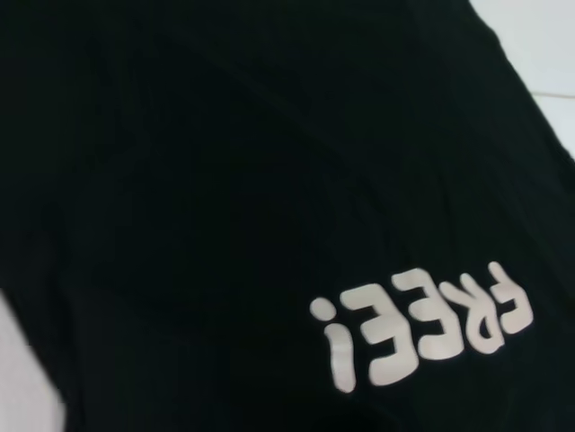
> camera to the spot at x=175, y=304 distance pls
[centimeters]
Depth: 25cm.
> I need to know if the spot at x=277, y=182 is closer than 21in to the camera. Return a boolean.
true
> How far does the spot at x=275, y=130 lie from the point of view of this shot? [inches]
13in or so.
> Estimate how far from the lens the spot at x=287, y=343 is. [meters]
Roughly 0.26m from the viewpoint.
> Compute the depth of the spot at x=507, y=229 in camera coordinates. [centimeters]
About 40cm from the camera.
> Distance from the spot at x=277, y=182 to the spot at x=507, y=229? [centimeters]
~19cm
